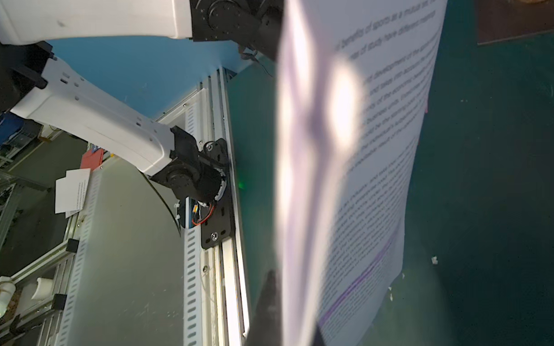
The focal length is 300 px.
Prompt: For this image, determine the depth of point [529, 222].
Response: 33.4 cm

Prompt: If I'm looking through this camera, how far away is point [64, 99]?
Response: 34.6 cm

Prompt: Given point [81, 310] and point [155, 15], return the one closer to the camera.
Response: Point [155, 15]

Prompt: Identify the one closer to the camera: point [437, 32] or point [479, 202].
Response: Point [437, 32]

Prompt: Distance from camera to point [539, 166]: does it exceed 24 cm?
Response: Yes

